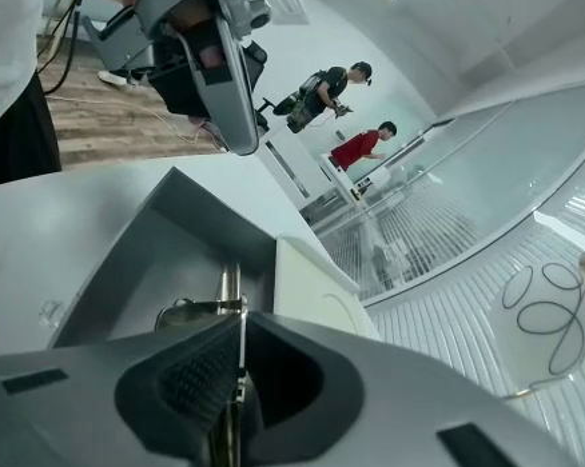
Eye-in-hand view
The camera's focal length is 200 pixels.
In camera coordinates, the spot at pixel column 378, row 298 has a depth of 0.705 metres.
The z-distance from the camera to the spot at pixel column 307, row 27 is 2.390 metres.
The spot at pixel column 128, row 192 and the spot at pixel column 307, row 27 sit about 4.019 metres from each other.
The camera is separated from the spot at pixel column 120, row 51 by 0.080 metres.
